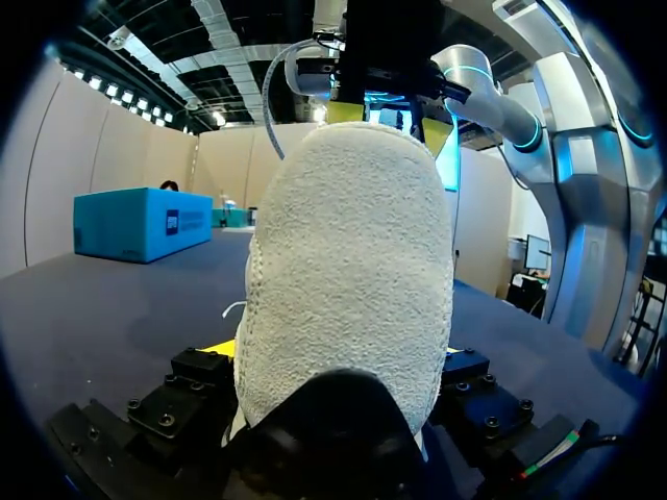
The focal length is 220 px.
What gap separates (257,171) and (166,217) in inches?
81.93

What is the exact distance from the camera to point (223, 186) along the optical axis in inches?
88.81

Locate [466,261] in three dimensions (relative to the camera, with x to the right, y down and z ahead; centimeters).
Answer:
(155.8, 7.8, 220.8)

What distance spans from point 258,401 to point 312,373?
19mm

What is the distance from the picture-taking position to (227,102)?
3.926 m

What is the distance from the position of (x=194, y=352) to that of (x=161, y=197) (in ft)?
1.357

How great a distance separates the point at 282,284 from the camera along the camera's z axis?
0.054m

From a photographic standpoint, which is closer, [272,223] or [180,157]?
[272,223]

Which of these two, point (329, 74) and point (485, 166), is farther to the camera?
point (485, 166)

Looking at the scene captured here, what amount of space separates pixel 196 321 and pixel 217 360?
139mm

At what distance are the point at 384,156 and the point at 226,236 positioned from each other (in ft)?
2.663

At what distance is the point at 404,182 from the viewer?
2.20 inches

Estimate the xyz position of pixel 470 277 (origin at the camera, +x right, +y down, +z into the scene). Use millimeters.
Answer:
(1644, 265, 2229)

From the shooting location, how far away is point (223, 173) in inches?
87.81

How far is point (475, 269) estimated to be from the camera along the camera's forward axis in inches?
87.00

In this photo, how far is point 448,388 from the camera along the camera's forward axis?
0.177 ft

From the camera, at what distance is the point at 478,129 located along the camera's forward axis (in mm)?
2583

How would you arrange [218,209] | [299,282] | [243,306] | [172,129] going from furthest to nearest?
[172,129], [218,209], [243,306], [299,282]

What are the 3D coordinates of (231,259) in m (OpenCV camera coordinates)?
(-0.205, 0.010, 0.423)

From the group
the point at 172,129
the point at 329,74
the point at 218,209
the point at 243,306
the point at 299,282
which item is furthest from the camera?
the point at 172,129

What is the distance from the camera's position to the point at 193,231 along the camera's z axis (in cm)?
50.8

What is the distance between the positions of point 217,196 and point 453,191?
2.421m

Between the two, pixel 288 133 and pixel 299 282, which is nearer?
pixel 299 282
